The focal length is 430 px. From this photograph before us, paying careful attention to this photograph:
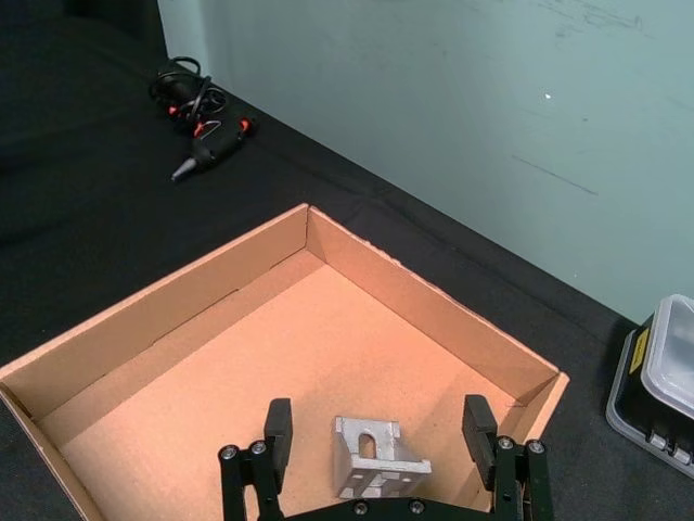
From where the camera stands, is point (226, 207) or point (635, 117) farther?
point (635, 117)

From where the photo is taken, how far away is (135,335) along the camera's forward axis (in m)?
0.238

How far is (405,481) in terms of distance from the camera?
0.612ft

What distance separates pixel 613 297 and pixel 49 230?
2.207ft

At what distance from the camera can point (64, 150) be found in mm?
383

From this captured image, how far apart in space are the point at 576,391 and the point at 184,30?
991mm

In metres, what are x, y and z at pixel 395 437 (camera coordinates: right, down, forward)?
(0.026, 0.093, 0.224)

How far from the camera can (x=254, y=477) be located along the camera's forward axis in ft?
0.412

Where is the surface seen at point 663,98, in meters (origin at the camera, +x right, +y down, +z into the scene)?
(0.345, -0.178, 0.461)

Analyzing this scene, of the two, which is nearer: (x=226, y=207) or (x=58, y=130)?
(x=226, y=207)

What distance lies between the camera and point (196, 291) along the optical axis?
261 mm

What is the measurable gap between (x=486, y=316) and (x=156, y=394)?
0.221 m

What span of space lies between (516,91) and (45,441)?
599 mm

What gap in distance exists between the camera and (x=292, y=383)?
24.6 centimetres

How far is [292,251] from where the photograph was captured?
0.320 meters

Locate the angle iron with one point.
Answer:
[378,459]

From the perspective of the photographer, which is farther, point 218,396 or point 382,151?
point 382,151

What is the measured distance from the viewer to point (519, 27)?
0.521 metres
